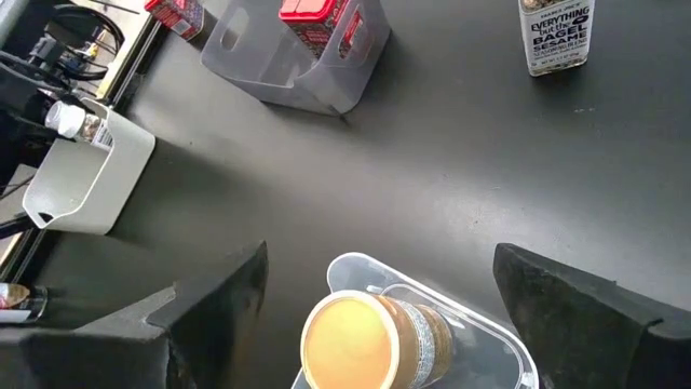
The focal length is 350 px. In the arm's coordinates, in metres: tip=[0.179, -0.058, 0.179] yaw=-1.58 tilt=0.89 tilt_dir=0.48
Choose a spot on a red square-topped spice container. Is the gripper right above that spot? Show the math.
Red square-topped spice container: pixel (310, 16)
Spot straight below the gripper: (488, 308)
Gap right in the picture: about -0.109 m
Gap up in the picture: about 0.269 m
Picture right, in the arm's axes = (cos(yaw), sin(yaw)) = (cos(-1.58), sin(-1.58)) = (-0.009, -1.000)
Picture up, in the arm's axes = (-sin(yaw), cos(yaw)) = (1.000, -0.009)
Move = gap right * picture right + gap up * picture up = -0.109 * (-0.009, -1.000) + 0.269 * (1.000, -0.009) = (0.270, 0.107) m
New position = tip + move = (0.179, -0.058) + (0.270, 0.107) = (0.449, 0.049) m
Length of the move = sqrt(0.270^2 + 0.107^2) = 0.290 m
Lined up (within 0.02 m)? 0.290 >= 0.02, so no
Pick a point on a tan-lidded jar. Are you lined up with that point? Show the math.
Tan-lidded jar: pixel (375, 345)
Spot straight below the gripper: (488, 308)
Gap right in the picture: about -0.034 m
Gap up in the picture: about -0.025 m
Picture right, in the arm's axes = (cos(yaw), sin(yaw)) = (cos(-1.58), sin(-1.58)) = (-0.009, -1.000)
Picture up, in the arm's axes = (-sin(yaw), cos(yaw)) = (1.000, -0.009)
Move = gap right * picture right + gap up * picture up = -0.034 * (-0.009, -1.000) + (-0.025) * (1.000, -0.009) = (-0.025, 0.034) m
New position = tip + move = (0.179, -0.058) + (-0.025, 0.034) = (0.154, -0.024) m
Length of the move = sqrt((-0.025)^2 + 0.034^2) = 0.042 m
Lined up (within 0.02 m)? 0.042 >= 0.02, so no
